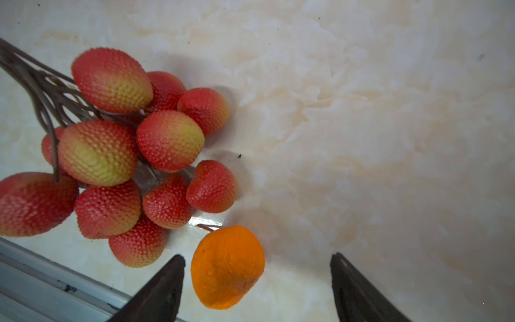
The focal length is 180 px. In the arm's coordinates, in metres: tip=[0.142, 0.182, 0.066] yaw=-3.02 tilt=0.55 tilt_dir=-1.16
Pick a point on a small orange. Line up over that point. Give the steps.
Small orange: at (228, 262)
Going straight down, the gripper lands at: (265, 228)
Error right in the picture ≈ -0.019 m
Error up in the picture ≈ -0.009 m
Picture right, in the arm's axes = (cos(yaw), sin(yaw)) = (cos(-3.02), sin(-3.02)) = (-0.993, -0.121)
Picture up, in the arm's axes = (-sin(yaw), cos(yaw)) = (0.121, -0.993)
Move = error right × picture right + error up × picture up = -0.019 × (-0.993, -0.121) + (-0.009) × (0.121, -0.993) = (0.018, 0.011) m
Goal = tip + move = (0.142, 0.182) + (0.018, 0.011) = (0.160, 0.193) m
Distance to move = √(0.018² + 0.011²) = 0.021 m
Lined up already (within 0.02 m)? 0.021 ≥ 0.02, so no
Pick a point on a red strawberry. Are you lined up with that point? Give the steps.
Red strawberry: at (213, 186)
Going straight down, the gripper lands at: (265, 228)
Error right in the picture ≈ -0.033 m
Error up in the picture ≈ 0.036 m
Picture right, in the arm's axes = (cos(yaw), sin(yaw)) = (cos(-3.02), sin(-3.02)) = (-0.993, -0.121)
Picture up, in the arm's axes = (-sin(yaw), cos(yaw)) = (0.121, -0.993)
Move = error right × picture right + error up × picture up = -0.033 × (-0.993, -0.121) + 0.036 × (0.121, -0.993) = (0.037, -0.032) m
Goal = tip + move = (0.142, 0.182) + (0.037, -0.032) = (0.179, 0.150) m
Distance to move = √(0.037² + (-0.032)²) = 0.049 m
Lined up (within 0.02 m)? 0.049 ≥ 0.02, so no
